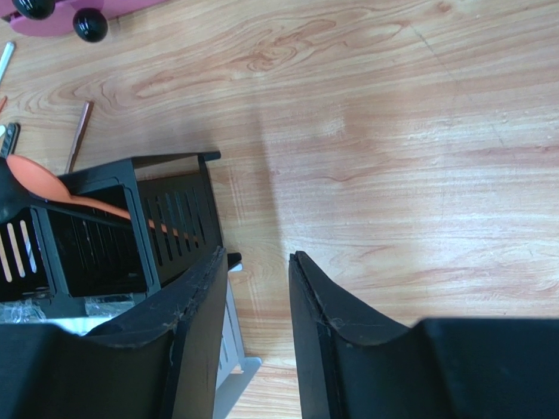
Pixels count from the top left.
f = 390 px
Input: At what distance from the camera does the surface at (496, 73) appear?
(A) 6 inches
(B) 11 inches
(C) 8 inches
(D) 16 inches
Output: (B) 11 inches
Input: At what distance from the camera does the surface at (273, 362) appear?
(A) 10 inches
(B) 15 inches
Output: (B) 15 inches
Input: At what distance from the camera does the surface at (504, 86) appear?
(A) 112 inches
(B) 52 inches
(C) 11 inches
(D) 24 inches
Output: (C) 11 inches
Input: At what distance from the camera does the surface at (190, 246) appear?
(A) 12 inches
(B) 17 inches
(C) 9 inches
(D) 24 inches
Output: (A) 12 inches
Input: At what distance from the camera does the surface at (439, 43) appear?
(A) 12 inches
(B) 6 inches
Output: (A) 12 inches
